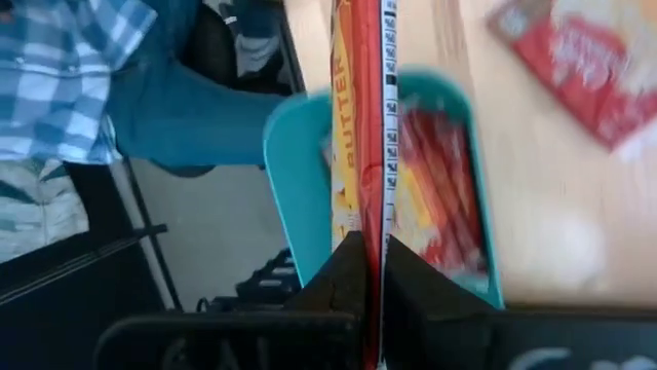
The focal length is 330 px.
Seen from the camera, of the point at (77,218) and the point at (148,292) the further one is the point at (148,292).
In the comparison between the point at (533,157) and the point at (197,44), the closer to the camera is the point at (533,157).
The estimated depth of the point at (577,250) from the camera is 33.6 cm.
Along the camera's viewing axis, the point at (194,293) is 190.0 cm out.
